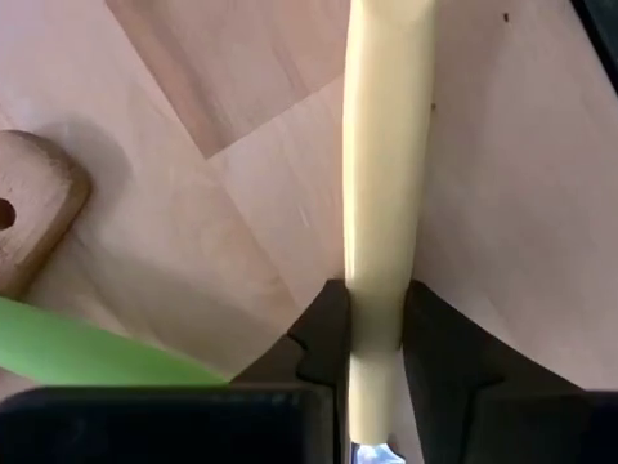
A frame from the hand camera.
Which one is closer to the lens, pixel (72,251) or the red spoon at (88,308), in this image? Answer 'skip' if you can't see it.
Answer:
skip
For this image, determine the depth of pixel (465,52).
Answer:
Maybe 96 mm.
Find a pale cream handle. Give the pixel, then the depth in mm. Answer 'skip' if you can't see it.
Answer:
(386,168), 88 mm
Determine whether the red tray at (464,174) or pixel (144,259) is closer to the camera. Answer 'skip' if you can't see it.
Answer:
skip
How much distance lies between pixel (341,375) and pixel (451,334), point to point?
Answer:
I'd say 22 mm.
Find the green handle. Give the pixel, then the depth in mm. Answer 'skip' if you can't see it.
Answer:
(37,342), 100 mm
